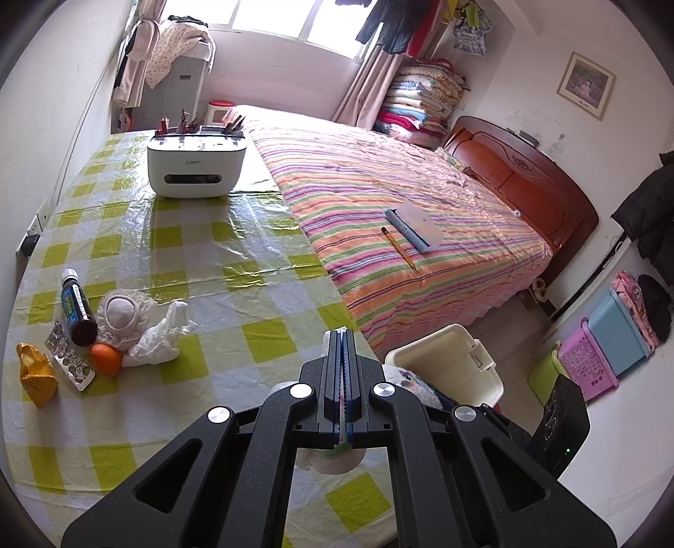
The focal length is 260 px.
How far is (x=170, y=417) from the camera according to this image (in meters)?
0.195

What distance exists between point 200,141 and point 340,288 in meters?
0.389

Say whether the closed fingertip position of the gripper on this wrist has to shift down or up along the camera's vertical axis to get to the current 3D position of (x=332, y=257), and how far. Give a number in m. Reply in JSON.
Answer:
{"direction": "up", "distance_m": 0.072}

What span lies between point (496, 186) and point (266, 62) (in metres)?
2.469

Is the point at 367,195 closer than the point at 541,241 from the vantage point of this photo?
Yes

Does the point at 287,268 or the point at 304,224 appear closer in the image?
the point at 287,268

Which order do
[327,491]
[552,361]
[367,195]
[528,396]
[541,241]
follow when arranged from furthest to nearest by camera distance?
[541,241], [528,396], [552,361], [367,195], [327,491]

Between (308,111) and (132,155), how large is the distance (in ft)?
8.107

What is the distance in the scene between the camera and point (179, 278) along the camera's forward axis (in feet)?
1.044

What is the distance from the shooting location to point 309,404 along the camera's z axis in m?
0.076

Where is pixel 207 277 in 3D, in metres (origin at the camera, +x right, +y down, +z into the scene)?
(-0.188, 0.000, 0.338)

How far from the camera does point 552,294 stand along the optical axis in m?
1.644

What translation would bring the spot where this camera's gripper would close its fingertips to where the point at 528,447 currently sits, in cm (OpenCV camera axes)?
(16.6, 11.5, 1.3)

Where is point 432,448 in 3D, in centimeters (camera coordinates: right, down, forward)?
(2.4, 4.4, 5.3)

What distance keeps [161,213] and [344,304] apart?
376mm

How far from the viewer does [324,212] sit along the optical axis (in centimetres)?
57.6

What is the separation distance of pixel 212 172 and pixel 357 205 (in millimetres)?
361

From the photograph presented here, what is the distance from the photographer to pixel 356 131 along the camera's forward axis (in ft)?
4.670

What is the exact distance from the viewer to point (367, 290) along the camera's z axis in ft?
1.503

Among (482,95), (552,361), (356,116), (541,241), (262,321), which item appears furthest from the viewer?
(356,116)

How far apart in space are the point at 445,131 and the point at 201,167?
276.9cm

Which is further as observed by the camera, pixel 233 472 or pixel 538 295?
pixel 538 295

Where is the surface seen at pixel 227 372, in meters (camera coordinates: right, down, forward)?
(-0.124, 0.107, 0.257)

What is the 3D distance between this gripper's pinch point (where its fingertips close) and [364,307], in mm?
318

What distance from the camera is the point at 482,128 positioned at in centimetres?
196.8

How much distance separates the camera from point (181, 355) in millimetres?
247

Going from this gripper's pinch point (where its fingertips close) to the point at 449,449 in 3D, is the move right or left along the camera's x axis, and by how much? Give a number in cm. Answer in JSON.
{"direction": "right", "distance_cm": 3.4}
